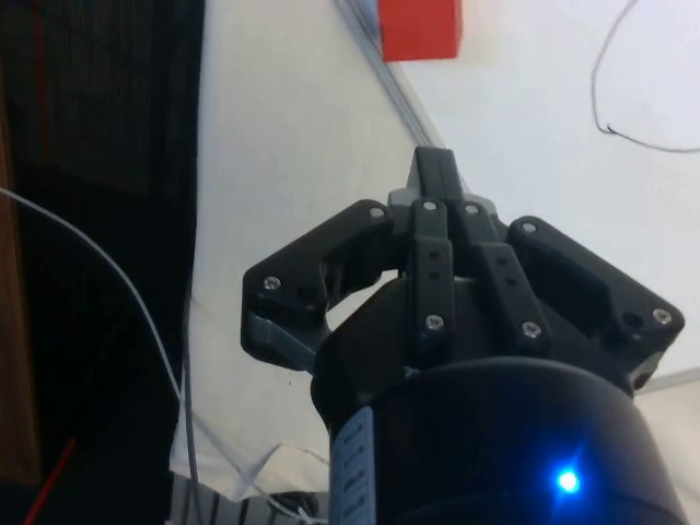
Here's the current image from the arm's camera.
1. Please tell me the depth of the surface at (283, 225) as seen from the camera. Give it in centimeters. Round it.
61 cm
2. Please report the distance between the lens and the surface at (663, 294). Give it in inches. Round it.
23 in
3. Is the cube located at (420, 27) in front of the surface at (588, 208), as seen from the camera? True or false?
True
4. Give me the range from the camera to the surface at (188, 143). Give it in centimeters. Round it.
145 cm
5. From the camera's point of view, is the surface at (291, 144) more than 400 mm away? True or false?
True
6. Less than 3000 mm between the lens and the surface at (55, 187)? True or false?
True
